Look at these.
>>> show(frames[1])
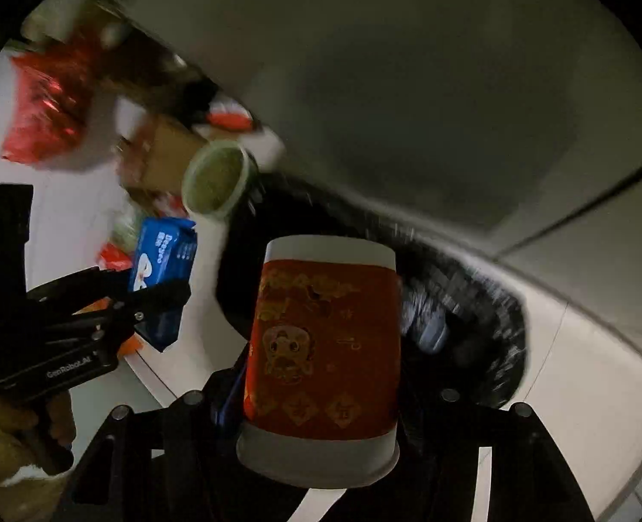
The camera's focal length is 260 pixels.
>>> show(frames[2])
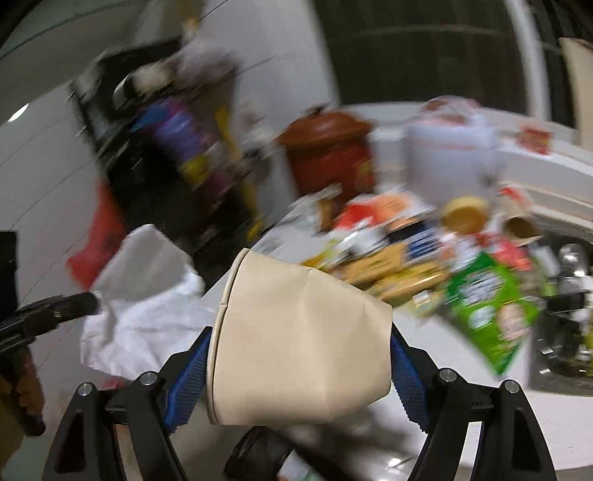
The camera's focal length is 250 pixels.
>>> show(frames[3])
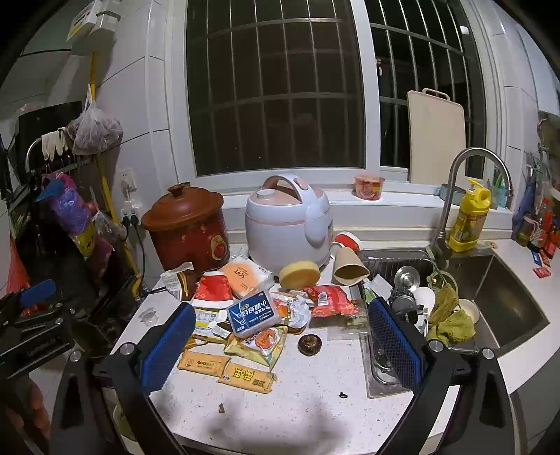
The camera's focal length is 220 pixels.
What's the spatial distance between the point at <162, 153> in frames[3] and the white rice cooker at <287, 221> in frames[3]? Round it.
21 inches

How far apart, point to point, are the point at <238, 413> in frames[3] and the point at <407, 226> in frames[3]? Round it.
27 inches

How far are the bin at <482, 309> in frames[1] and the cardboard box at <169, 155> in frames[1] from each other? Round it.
39 inches

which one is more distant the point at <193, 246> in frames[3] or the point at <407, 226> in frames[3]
the point at <407, 226> in frames[3]

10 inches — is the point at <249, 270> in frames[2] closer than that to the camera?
yes

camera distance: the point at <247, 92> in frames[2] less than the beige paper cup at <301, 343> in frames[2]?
no

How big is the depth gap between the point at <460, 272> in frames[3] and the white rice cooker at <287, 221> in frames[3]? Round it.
5 inches

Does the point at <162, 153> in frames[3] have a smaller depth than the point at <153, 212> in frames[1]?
yes

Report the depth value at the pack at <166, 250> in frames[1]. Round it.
5 inches

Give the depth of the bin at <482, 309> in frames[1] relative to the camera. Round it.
9 inches

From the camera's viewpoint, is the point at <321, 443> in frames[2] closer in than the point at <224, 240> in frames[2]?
yes

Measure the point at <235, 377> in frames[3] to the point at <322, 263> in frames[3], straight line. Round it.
12 inches

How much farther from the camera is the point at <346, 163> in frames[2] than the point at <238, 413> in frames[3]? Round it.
8 inches

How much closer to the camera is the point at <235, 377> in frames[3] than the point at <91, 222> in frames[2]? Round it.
19 inches

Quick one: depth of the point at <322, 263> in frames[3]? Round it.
20 inches

